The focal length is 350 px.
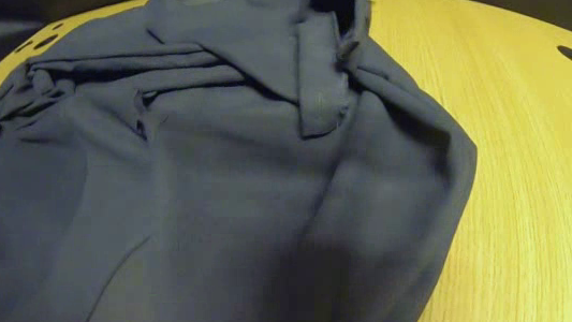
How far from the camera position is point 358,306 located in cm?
13.2

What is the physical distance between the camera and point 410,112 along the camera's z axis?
0.207 meters

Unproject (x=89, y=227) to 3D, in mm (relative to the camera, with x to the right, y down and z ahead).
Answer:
(-121, 40, 184)

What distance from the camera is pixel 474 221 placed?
6.61 inches

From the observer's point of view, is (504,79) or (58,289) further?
(504,79)

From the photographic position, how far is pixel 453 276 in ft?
0.480

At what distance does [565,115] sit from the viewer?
23.6 centimetres

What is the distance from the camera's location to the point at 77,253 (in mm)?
170

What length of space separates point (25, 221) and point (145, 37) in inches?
11.88

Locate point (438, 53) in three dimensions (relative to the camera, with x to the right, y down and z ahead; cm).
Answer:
(14.9, -13.0, 30.8)

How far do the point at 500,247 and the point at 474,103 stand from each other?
0.144m

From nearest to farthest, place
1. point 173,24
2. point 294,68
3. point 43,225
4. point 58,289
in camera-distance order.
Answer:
point 58,289 < point 43,225 < point 294,68 < point 173,24

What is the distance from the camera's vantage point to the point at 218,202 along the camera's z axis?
176 millimetres

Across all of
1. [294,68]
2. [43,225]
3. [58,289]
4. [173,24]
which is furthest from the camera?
[173,24]

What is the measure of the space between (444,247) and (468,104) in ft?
0.505

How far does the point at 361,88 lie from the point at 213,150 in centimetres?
11.9

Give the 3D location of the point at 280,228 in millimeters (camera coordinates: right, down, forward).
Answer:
(-3, 37, 164)

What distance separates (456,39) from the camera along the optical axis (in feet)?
1.097

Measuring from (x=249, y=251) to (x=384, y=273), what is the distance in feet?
0.213

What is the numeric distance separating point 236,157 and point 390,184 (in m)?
0.088

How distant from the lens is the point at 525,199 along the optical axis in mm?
176

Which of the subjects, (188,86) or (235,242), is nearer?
(235,242)
